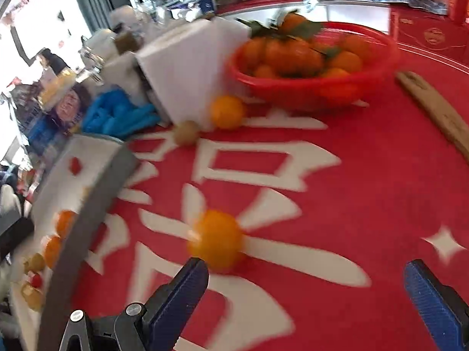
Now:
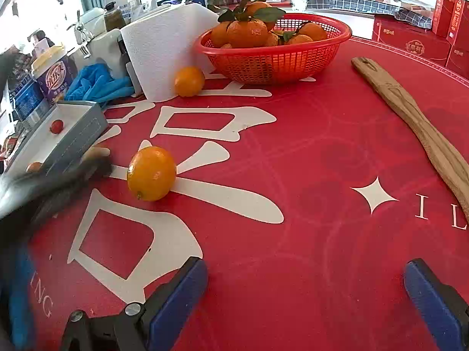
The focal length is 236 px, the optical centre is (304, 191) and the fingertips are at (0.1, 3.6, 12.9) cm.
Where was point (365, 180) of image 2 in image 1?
[434, 228]
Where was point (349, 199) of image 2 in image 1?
[423, 252]
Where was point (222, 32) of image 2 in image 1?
[257, 53]
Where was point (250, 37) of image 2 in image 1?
[293, 59]
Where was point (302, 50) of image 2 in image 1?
[361, 81]
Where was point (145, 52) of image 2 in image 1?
[170, 79]
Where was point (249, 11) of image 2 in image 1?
[285, 28]
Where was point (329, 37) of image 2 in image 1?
[379, 56]
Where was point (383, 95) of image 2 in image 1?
[437, 122]
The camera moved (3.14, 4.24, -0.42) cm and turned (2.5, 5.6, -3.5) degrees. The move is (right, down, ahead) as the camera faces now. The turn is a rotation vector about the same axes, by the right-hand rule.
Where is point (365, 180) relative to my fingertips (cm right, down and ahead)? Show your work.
Match in image 1: (434, 228)
Lens distortion: too large to triangulate
Depth by eye ≈ 14.5 cm
Right of the camera ≈ 3.9 cm
Down from the camera ≈ -0.7 cm
From the fingertips = (right, down, depth) - fingertips = (3.9, -0.7, 14.5) - (0.1, 3.6, 12.9) = (3.8, -4.3, 1.6) cm
Between the fingers? no
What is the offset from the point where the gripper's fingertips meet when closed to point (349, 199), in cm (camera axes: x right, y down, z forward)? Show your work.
Match in image 1: (423, 252)
Lens distortion: too large to triangulate
Depth by eye ≈ 13.7 cm
Right of the camera = (x - centre x) × depth / focal length = (349 - 304) × 13.7 / 236 = 2.6 cm
Down from the camera = (y - centre y) × depth / focal length = (199 - 191) × 13.7 / 236 = 0.5 cm
From the fingertips = (right, down, depth) - fingertips = (2.6, 0.5, 13.7) - (0.1, 3.6, 12.9) = (2.5, -3.1, 0.8) cm
Between the fingers? no
